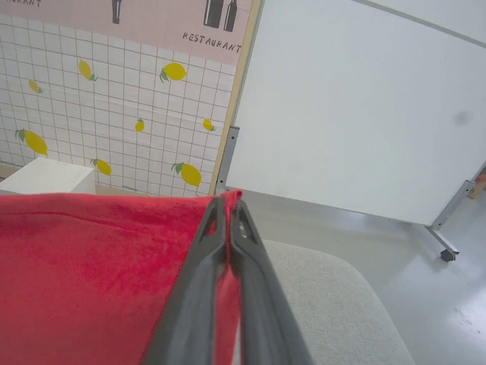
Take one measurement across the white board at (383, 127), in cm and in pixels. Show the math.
Actual size ≈ 83.2 cm
Edge pixels: (366, 212), (405, 19)
Apparent size = √((405 − 366)² + (212 − 19)²) = 197 px
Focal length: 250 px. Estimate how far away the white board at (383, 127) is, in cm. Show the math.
Depth = focal length × actual size / apparent size = 250 × 83.2 / 197 = 105.6 cm
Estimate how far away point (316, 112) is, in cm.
100.8
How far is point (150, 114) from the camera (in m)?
0.85
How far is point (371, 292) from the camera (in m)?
0.46
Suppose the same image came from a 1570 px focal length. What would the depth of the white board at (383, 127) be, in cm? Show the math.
Depth = focal length × actual size / apparent size = 1570 × 83.2 / 197 = 663.1 cm
